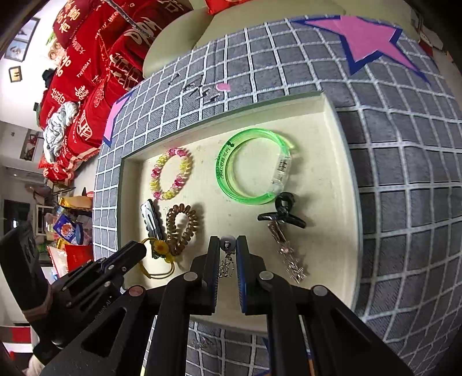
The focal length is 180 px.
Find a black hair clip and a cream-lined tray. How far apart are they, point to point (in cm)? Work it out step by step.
Black hair clip: at (284, 201), depth ≈ 14.5 cm
Cream-lined tray: at (321, 182), depth ≈ 14.6 cm
Offset in the image plane ≈ 4.2 cm
Depth offset = 14.6 - 14.5 = 0.1 cm
Total distance = √(offset in the image plane² + depth offset²) = √(4.2² + 0.1²) = 4.2 cm
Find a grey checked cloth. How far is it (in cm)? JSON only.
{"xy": [247, 60], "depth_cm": 20.1}
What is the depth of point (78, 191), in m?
1.87
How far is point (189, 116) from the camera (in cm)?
23.3
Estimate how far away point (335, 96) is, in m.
0.14
